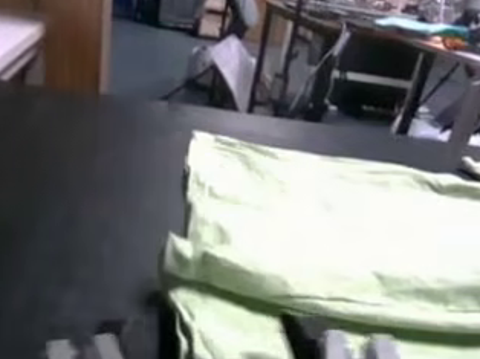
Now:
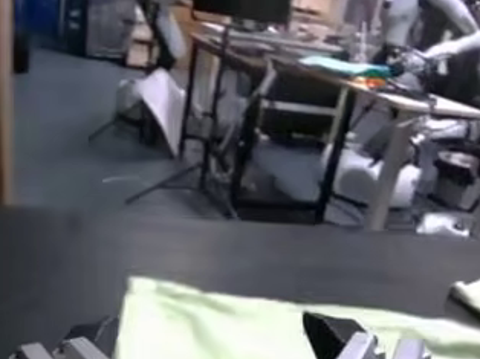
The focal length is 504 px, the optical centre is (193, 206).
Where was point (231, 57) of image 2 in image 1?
[305, 19]
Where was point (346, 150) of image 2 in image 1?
[417, 120]
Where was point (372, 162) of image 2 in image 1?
[443, 130]
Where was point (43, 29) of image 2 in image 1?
[118, 0]
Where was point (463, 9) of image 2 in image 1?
out of view
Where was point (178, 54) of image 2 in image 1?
[250, 21]
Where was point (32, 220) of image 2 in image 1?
[143, 107]
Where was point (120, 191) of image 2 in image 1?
hidden
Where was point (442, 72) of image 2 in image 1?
out of view
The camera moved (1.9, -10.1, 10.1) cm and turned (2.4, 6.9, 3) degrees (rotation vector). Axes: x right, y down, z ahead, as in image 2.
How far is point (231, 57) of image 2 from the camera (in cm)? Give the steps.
Match in image 1: (305, 19)
Lens distortion: small
Without the rotation = (305, 19) rotated by (-2.4, -6.9, -3) degrees = (233, 42)
Disparity in y = 42 - 57 = -15 px
Pixels from centre = 42 - 206 = -164 px
Depth = (focal length * move down - pixels from centre * move ahead) / disparity = (504 * (-10.1) - (-164) * 10.1) / (-15) = (-5090.4 - (-1656.4)) / (-15) = -3434 / (-15) = 228.9 cm
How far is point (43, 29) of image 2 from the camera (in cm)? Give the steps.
Match in image 1: (118, 0)
Lens distortion: small
Without the rotation = (118, 0) rotated by (-2.4, -6.9, -3) degrees = (46, 25)
Disparity in y = 25 - 29 = -4 px, too small to triangulate
Estimated depth: about 737.3 cm
